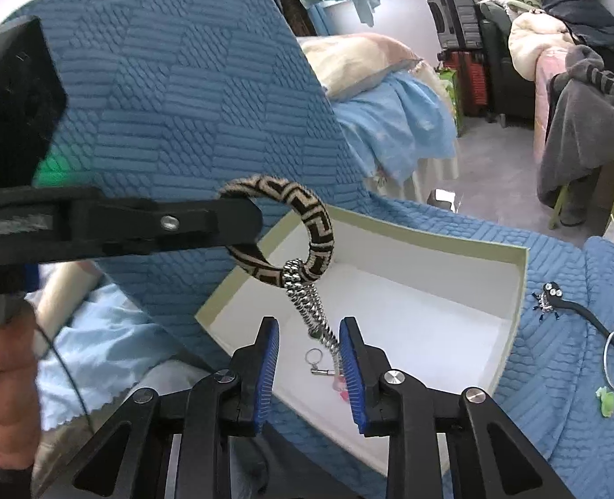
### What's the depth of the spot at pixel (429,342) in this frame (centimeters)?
24.3 cm

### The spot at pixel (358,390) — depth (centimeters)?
7.7 cm

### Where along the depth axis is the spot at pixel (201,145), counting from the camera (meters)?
0.240 m

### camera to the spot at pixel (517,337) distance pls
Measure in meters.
0.202 m

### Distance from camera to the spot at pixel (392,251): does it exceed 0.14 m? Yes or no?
yes

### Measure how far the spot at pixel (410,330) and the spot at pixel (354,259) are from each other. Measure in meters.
0.111 m

